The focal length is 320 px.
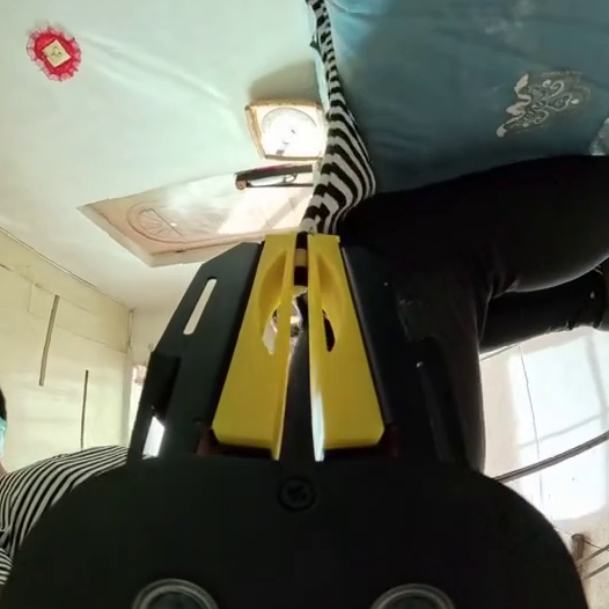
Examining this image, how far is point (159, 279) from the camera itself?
3.593 m

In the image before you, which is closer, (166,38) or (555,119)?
(555,119)

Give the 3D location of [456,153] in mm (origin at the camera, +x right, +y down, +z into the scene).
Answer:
(189, -177, 340)

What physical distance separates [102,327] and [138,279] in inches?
37.77

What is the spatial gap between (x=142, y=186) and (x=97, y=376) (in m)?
2.860

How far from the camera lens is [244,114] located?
5.161 ft

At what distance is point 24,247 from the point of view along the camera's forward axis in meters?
2.620

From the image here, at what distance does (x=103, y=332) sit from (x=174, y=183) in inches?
108.75

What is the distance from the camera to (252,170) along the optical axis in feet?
6.749

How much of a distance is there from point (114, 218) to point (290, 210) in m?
1.601

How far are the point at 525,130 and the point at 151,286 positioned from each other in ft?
13.508

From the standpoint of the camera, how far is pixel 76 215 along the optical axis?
7.555 feet

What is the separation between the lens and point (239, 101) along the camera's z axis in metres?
1.484

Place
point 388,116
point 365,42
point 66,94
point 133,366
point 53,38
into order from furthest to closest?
point 133,366 > point 66,94 > point 53,38 > point 388,116 > point 365,42

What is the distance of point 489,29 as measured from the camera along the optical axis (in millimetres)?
190

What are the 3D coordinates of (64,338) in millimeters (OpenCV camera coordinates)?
(-2767, 510, 3179)

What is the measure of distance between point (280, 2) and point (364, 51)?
4.161ft

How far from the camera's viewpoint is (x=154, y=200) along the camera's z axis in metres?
2.375

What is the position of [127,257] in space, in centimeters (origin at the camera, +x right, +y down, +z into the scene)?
(-185.0, -43.4, 306.9)

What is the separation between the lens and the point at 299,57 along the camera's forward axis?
1253 mm

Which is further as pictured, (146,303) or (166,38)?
(146,303)

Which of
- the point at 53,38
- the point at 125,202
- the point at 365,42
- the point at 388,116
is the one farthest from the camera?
the point at 125,202

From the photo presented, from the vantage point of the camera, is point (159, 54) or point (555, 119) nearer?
point (555, 119)
